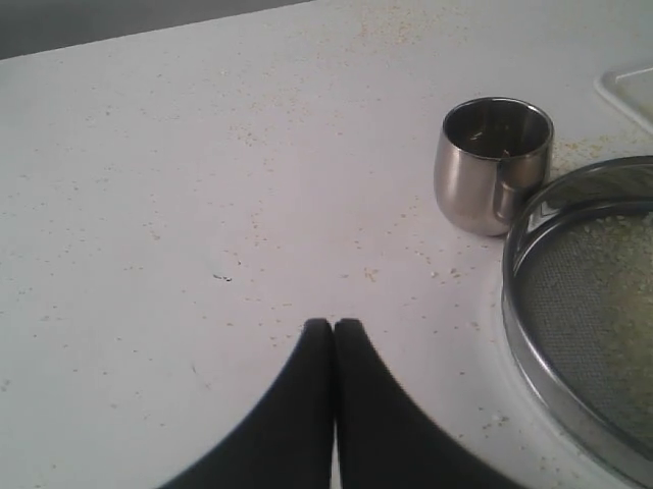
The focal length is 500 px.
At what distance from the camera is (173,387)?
12.20 inches

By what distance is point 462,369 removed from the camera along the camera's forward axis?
0.30m

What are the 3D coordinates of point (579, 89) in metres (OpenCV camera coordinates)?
(0.238, -0.125, 0.475)

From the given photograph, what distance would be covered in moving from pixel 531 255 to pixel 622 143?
0.15m

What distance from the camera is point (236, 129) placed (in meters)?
0.50

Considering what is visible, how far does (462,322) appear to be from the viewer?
31.8 centimetres

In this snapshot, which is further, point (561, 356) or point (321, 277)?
point (321, 277)

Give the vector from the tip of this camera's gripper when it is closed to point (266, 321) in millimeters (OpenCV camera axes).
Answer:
(-40, 35, 217)

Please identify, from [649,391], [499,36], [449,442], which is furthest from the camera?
[499,36]

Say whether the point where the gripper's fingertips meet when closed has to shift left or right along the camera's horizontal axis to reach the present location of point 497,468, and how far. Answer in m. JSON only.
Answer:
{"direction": "right", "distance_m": 0.086}

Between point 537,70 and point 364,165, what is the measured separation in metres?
0.21

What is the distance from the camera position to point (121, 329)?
0.35 meters

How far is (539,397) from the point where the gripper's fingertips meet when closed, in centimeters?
19.3

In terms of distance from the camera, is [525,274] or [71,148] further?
[71,148]

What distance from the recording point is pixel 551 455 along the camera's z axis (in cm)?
25.8

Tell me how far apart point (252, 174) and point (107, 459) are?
24.8 centimetres

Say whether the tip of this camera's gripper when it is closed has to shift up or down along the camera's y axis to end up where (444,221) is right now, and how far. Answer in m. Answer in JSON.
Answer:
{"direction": "up", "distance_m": 0.032}

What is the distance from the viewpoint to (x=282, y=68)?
0.58m

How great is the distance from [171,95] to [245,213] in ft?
0.75

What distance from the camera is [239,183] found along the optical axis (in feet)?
1.45

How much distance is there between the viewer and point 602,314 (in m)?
0.31

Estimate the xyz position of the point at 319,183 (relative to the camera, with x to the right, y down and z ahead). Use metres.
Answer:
(-0.004, -0.033, 0.431)

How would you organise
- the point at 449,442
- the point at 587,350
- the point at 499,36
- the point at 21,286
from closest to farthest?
the point at 449,442 < the point at 587,350 < the point at 21,286 < the point at 499,36

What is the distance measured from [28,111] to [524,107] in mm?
533

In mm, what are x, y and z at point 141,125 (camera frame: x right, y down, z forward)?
(-192, -101, 529)

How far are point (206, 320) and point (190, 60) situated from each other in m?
0.39
